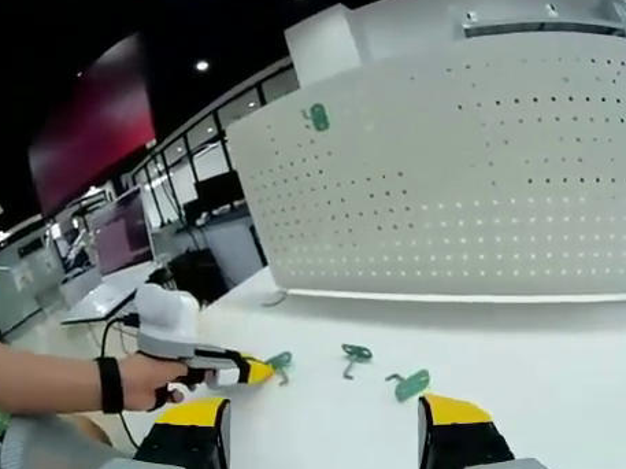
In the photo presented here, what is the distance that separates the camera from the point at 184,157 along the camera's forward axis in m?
5.088

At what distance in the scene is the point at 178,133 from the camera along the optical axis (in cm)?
500.1

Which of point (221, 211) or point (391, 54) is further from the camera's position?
point (221, 211)

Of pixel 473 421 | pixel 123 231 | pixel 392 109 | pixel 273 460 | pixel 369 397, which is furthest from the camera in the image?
pixel 123 231

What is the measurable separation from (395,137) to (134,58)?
66.9cm

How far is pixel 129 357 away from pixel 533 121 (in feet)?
1.758

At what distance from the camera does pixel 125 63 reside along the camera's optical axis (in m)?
0.535

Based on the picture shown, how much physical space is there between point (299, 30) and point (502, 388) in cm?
325.4

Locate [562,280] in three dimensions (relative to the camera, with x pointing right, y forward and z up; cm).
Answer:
(35.2, 29.4, -5.4)

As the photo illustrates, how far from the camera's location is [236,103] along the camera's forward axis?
4.192 meters

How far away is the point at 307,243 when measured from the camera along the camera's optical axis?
1.753ft

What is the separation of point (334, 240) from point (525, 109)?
0.365 meters

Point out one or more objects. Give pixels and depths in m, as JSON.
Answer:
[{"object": "green hook", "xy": [317, 117], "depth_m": 0.428}]

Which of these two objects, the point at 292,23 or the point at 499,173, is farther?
the point at 292,23

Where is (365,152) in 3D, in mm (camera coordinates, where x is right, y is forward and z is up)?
(75, 408, 120)

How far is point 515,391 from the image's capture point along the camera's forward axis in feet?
0.687

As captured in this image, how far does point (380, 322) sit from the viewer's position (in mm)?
418

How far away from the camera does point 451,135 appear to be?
33.0 cm
